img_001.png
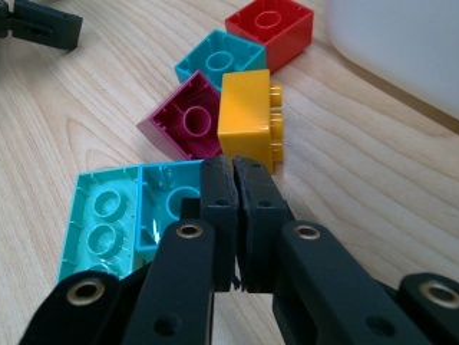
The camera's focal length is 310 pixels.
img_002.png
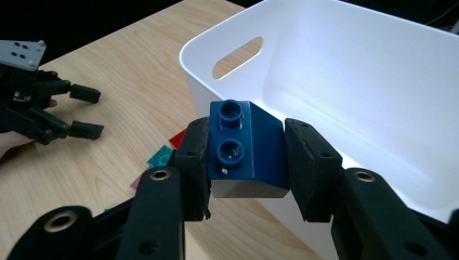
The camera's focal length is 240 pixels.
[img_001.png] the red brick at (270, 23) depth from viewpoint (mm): 161
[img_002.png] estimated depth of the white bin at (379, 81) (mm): 256
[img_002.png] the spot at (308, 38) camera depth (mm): 287
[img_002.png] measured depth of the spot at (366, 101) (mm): 280
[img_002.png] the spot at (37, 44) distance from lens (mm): 285
